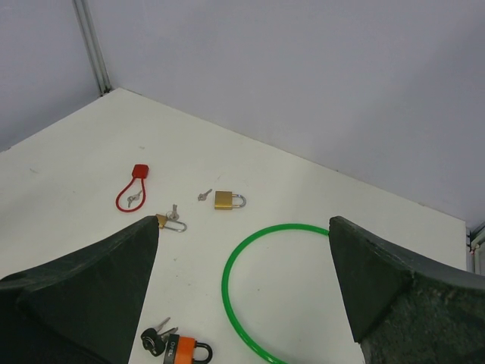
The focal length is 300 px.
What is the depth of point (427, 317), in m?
0.069
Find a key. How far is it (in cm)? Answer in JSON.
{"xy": [202, 196], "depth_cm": 69.8}
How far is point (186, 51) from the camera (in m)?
0.782
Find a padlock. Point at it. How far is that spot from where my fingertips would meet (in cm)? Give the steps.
Where the fingertips would meet: at (243, 222), depth ≈ 14.9 cm
Padlock: at (223, 202), depth ≈ 67.4 cm
Ahead = object depth − fingertip depth = 67.4 − 14.9 = 52.5 cm
Right of the fingertips ≈ -4.9 cm
Down from the fingertips ≈ 2.1 cm
Straight-line distance = √(ahead² + right² + down²) = √(52.5² + (-4.9)² + 2.1²) = 52.8 cm
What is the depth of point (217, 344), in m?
0.484
